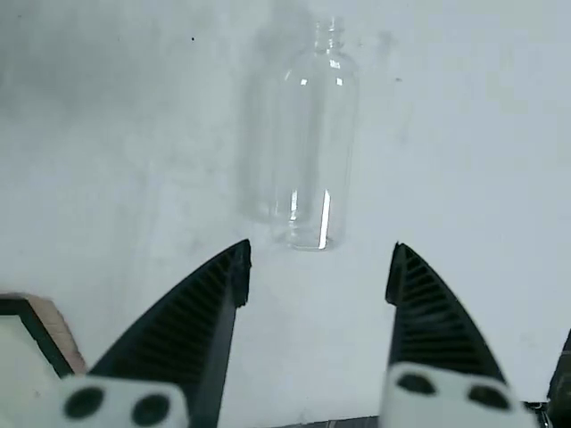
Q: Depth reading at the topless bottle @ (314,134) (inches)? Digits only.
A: 8.5
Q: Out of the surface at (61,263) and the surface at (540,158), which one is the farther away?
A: surface at (540,158)
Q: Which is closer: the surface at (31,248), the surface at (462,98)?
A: surface at (31,248)
